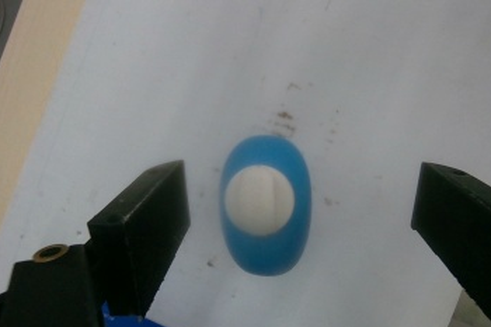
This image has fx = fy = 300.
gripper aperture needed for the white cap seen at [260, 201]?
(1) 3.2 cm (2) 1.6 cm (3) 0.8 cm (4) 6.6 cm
1
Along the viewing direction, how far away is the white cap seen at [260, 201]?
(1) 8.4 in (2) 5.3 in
2
